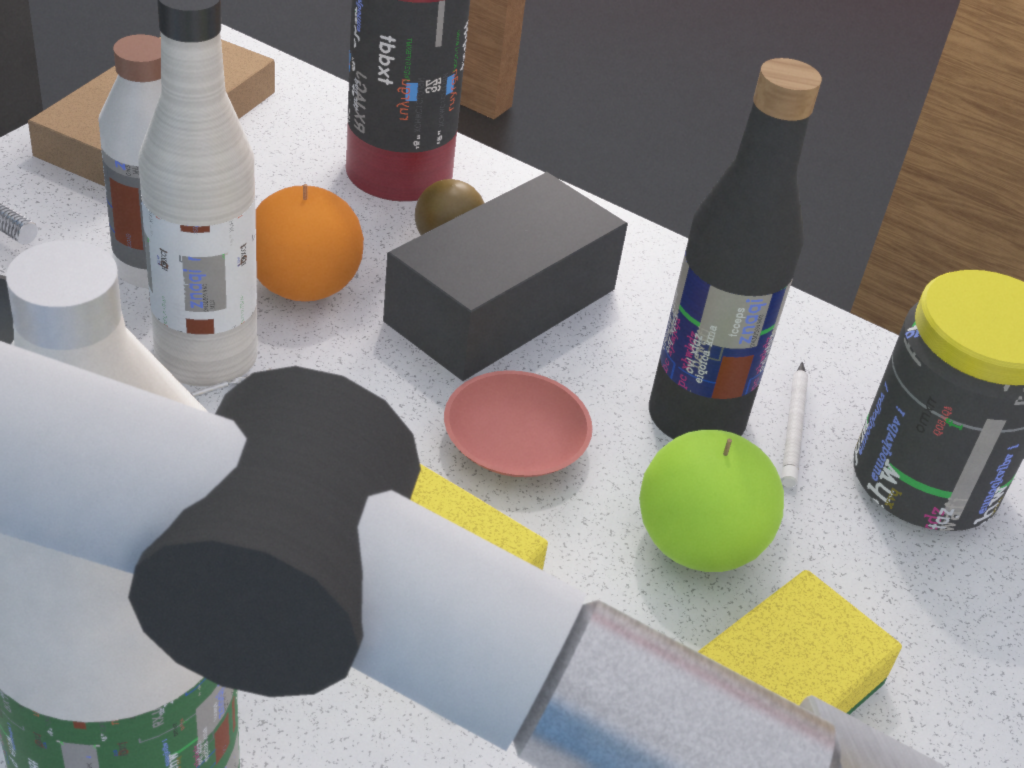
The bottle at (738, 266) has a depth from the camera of 73.4 cm.
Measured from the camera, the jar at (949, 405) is 73.2 cm away.
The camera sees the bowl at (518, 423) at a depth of 81.6 cm.
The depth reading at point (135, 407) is 31.0 cm.
